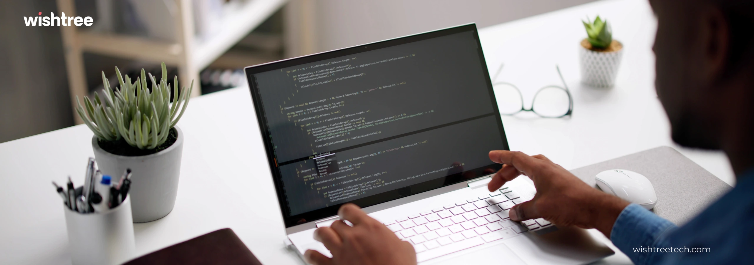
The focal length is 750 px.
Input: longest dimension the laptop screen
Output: roughly 315 millimetres
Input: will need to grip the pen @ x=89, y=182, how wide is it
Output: roughly 11 millimetres
